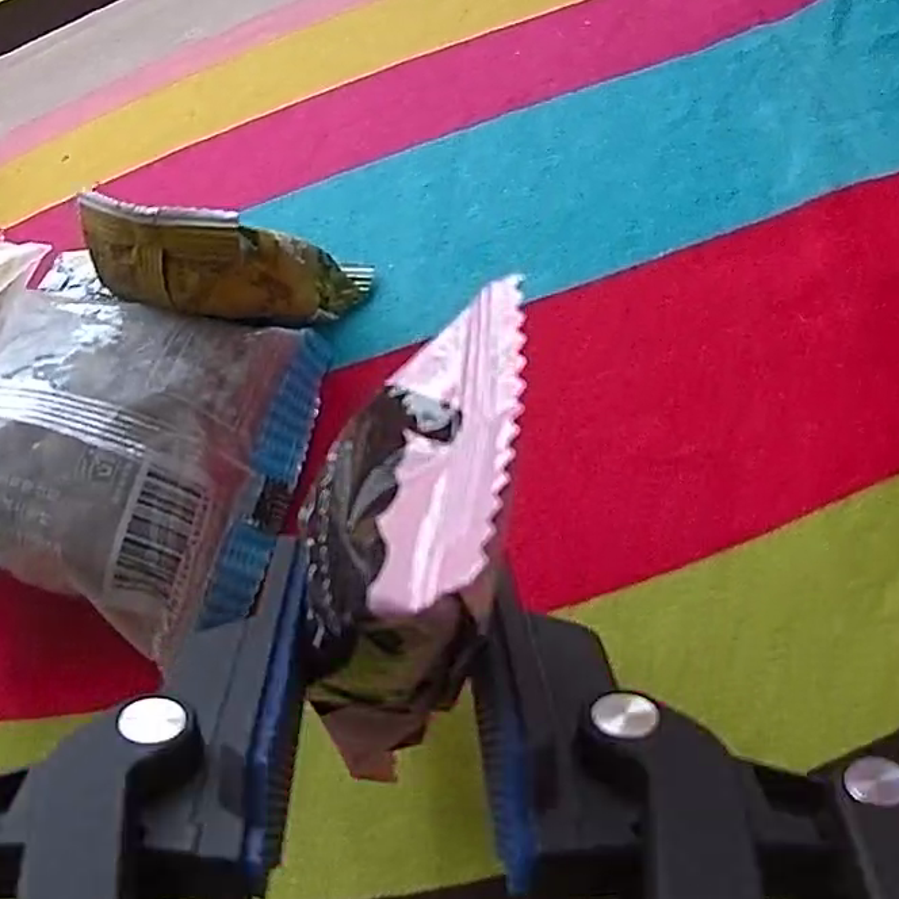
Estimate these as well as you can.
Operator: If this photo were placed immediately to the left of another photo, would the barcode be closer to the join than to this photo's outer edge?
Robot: no
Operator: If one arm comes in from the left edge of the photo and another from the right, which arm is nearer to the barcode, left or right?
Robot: left
